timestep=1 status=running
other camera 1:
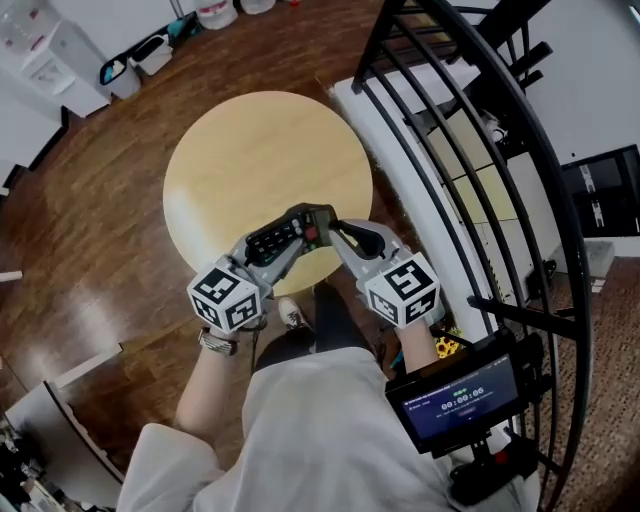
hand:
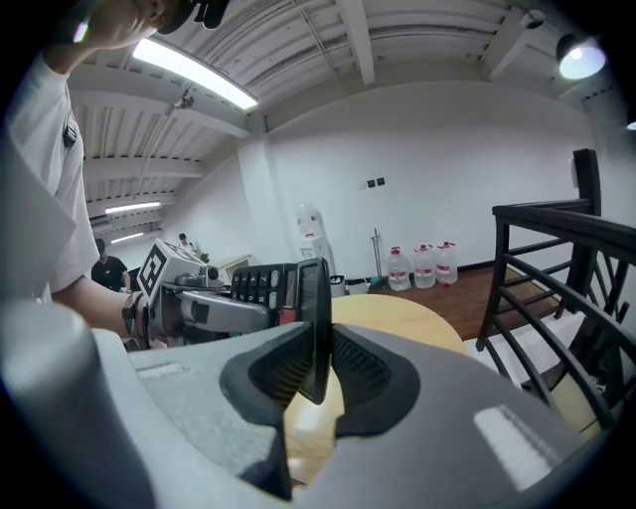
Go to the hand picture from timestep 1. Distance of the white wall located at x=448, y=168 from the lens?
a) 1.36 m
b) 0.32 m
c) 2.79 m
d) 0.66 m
a) 1.36 m
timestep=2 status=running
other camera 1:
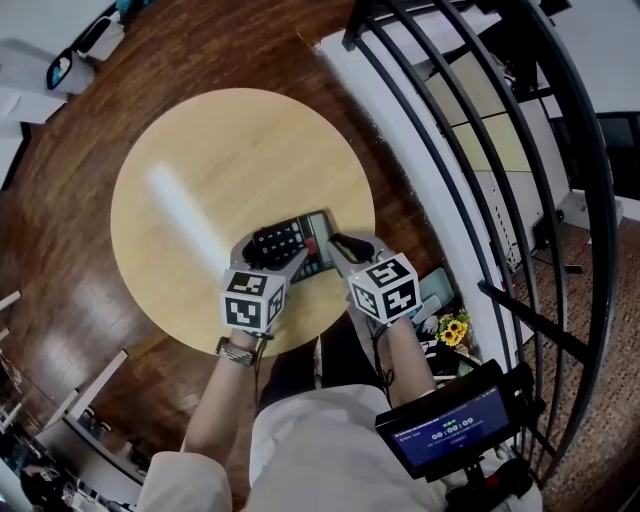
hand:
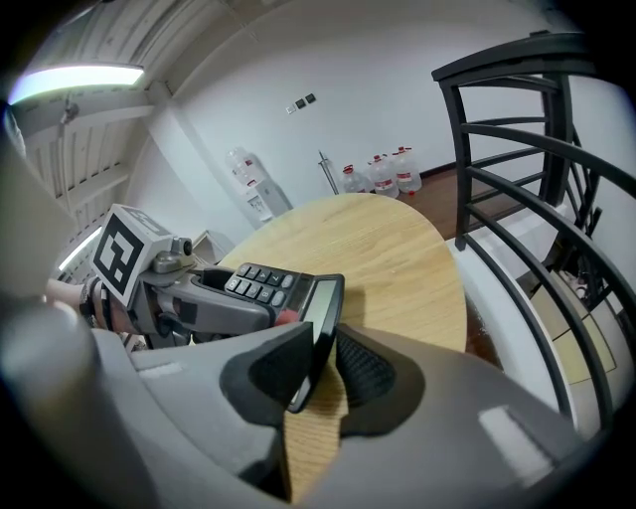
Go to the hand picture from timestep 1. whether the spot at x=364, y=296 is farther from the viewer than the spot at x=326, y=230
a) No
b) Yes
a) No
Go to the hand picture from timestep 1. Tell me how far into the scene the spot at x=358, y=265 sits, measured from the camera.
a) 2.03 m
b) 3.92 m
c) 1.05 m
a) 2.03 m
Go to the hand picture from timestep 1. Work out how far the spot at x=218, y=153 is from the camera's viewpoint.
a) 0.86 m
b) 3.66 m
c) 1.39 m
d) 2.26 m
d) 2.26 m
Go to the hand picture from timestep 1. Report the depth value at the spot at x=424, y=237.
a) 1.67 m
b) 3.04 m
a) 1.67 m
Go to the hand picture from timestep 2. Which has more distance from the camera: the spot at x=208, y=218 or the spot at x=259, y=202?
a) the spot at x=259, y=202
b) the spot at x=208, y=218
b) the spot at x=208, y=218
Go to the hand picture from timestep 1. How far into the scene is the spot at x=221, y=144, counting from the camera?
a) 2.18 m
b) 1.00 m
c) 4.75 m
a) 2.18 m
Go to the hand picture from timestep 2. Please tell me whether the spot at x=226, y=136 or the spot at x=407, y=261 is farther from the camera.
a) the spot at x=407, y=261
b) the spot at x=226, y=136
b) the spot at x=226, y=136
